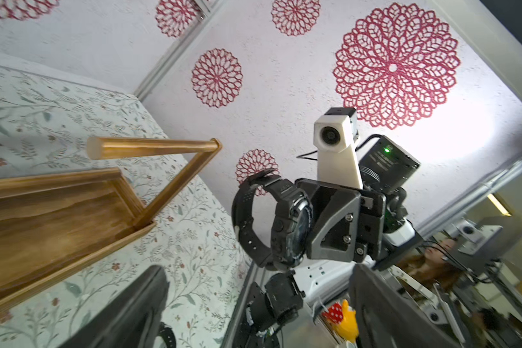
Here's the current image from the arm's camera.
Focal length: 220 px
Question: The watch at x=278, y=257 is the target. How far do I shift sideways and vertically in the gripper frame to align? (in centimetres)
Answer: right by 1.2, down by 5.4

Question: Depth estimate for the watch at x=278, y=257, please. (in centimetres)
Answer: 16.6

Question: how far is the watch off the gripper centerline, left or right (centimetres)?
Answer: right by 1.2

